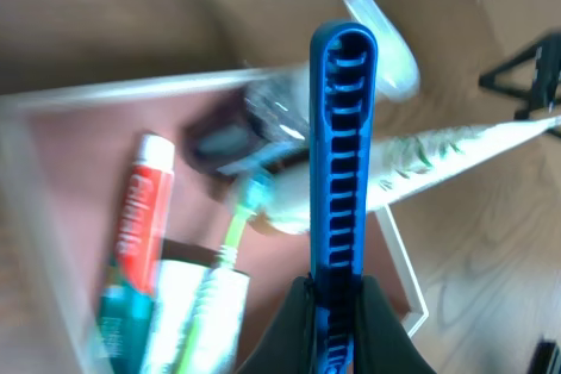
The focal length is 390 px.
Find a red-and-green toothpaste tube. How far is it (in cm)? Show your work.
Pixel: (128, 298)
Endpoints: (113, 250), (159, 258)
Span in the image = √((159 - 113)² + (258 - 250)²) = 47 px
True span ≈ 2.5 cm
Depth = focal length × true span / span in the image = 390 × 2.5 / 47 = 20.7 cm
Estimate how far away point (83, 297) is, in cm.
21.5
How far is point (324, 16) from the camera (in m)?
0.431
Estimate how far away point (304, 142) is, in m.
0.227
